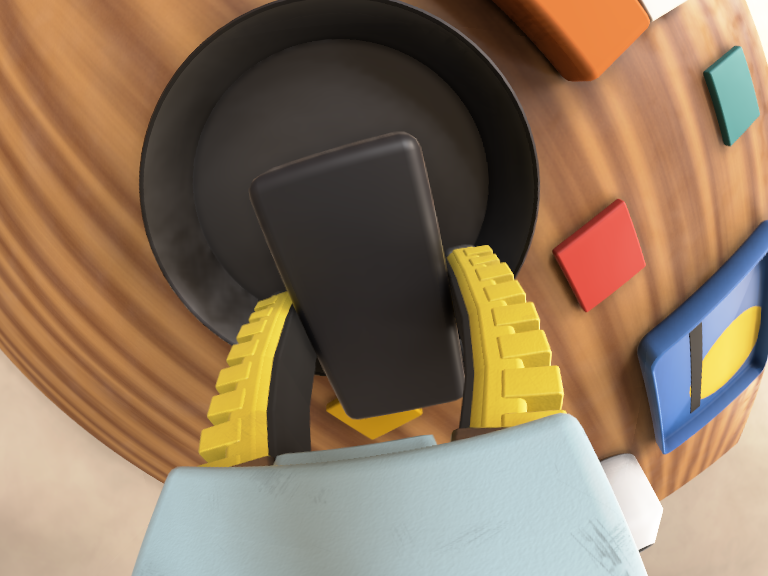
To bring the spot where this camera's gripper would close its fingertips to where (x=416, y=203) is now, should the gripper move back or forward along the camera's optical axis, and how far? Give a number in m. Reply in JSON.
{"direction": "back", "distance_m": 0.035}

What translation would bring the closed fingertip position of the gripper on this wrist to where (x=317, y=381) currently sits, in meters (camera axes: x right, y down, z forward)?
(-0.044, 0.060, 0.088)

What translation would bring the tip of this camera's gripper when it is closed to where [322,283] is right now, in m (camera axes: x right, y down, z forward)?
(-0.019, -0.008, -0.022)

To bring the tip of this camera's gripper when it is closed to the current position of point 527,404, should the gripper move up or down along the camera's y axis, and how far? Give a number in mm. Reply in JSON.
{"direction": "down", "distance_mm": 18}

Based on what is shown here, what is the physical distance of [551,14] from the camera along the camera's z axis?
0.095 m

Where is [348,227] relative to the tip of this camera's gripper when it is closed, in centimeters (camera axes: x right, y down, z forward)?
(-0.9, -2.6, -3.2)

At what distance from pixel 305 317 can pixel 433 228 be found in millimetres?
58

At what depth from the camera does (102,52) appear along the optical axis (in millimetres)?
109

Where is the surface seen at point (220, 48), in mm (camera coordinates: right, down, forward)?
(-65, -95, 99)

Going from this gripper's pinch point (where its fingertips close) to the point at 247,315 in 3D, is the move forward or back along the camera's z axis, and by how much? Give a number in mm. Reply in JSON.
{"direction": "forward", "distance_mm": 38}

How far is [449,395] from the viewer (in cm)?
14.7

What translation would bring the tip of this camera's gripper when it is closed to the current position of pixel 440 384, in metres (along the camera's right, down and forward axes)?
(0.028, 0.036, 0.003)

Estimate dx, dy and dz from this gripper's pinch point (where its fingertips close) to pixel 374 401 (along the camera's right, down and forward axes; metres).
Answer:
(-0.001, 0.045, 0.007)

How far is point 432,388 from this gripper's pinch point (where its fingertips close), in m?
0.045

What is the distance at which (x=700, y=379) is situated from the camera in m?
0.256

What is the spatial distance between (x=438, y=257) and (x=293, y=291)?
53mm

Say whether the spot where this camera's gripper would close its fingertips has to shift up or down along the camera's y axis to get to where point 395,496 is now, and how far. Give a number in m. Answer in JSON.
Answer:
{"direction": "down", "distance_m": 0.023}

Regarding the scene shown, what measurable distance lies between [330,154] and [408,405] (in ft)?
0.366

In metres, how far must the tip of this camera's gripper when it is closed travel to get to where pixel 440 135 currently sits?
0.082

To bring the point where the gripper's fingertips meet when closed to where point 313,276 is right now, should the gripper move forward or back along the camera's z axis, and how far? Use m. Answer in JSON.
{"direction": "back", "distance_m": 0.024}
